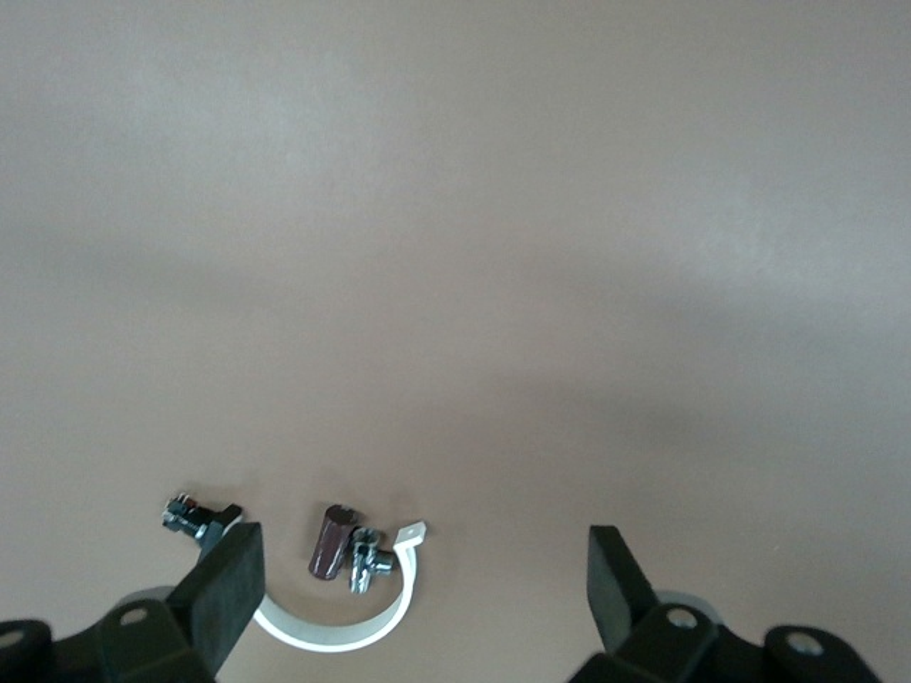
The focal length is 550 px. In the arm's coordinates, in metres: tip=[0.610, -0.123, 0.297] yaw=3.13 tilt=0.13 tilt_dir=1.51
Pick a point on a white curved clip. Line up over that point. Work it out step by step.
White curved clip: at (302, 633)
Spot straight below the gripper: (449, 345)
Error right in the image ≈ -0.146 m
Error up in the image ≈ -0.277 m
Image right, in the arm's axes = (cos(yaw), sin(yaw)) = (cos(3.13), sin(3.13)) = (-1.000, 0.012)
Image up, in the arm's axes = (-sin(yaw), cos(yaw)) = (-0.012, -1.000)
Move = error right × image right + error up × image up = -0.146 × (-1.000, 0.012) + (-0.277) × (-0.012, -1.000) = (0.149, 0.275) m
Target = tip + move = (0.610, -0.123) + (0.149, 0.275) = (0.759, 0.152) m
Distance to move = √(0.149² + 0.275²) = 0.313 m
Lined up already (within 0.02 m)? 0.313 ≥ 0.02, so no
